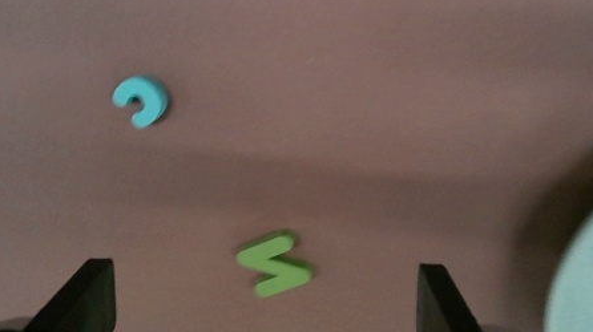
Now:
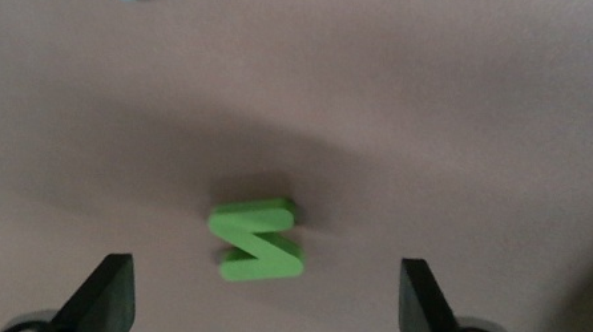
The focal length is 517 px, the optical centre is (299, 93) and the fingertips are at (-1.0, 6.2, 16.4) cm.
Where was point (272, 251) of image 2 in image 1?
[285, 268]
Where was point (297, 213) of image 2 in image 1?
[295, 237]
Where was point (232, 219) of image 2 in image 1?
[251, 252]
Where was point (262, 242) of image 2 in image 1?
[277, 263]
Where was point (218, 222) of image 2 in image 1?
[242, 257]
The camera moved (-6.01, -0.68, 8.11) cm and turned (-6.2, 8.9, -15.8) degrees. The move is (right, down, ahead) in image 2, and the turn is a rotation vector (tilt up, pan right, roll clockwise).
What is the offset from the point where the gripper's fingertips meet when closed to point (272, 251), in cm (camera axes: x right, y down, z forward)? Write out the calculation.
Match in image 1: (285, 268)
Lens distortion: small
Without the rotation = (285, 268) rotated by (6.2, -8.9, 15.8) degrees = (167, 190)
Shift in x = 167 - 272 = -105 px
Pixels from centre = 167 - 299 = -132 px
Depth = (focal length * move right - pixels from centre * move ahead) / shift = (517 * (-6.01) - (-132) * 8.11) / (-105) = (-3107.17 - (-1070.52)) / (-105) = -2036.65 / (-105) = 19.4 cm
Right of the camera = (x - centre x) * depth / focal length = (272 - 299) * 19.4 / 517 = -1.0 cm
Down from the camera = (y - centre y) * depth / focal length = (251 - 93) * 19.4 / 517 = 5.9 cm
Offset = (right, down, depth) - fingertips = (-1.0, 5.9, 19.4) - (-1.0, 6.2, 16.4) = (0.0, -0.3, 3.0) cm
Would closing now pinch that exact spot? no
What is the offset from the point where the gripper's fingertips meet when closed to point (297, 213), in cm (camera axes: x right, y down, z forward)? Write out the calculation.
Match in image 1: (295, 237)
Lens distortion: small
Without the rotation = (295, 237) rotated by (6.2, -8.9, 15.8) degrees = (184, 163)
Shift in x = 184 - 297 = -113 px
Pixels from centre = 184 - 299 = -115 px
Depth = (focal length * move right - pixels from centre * move ahead) / shift = (517 * (-6.01) - (-115) * 8.11) / (-113) = (-3107.17 - (-932.65)) / (-113) = -2174.52 / (-113) = 19.2 cm
Right of the camera = (x - centre x) * depth / focal length = (297 - 299) * 19.2 / 517 = -0.1 cm
Down from the camera = (y - centre y) * depth / focal length = (213 - 93) * 19.2 / 517 = 4.5 cm
Offset = (right, down, depth) - fingertips = (-0.1, 4.5, 19.2) - (-1.0, 6.2, 16.4) = (0.9, -1.7, 2.8) cm
Would closing now pinch that exact spot? no
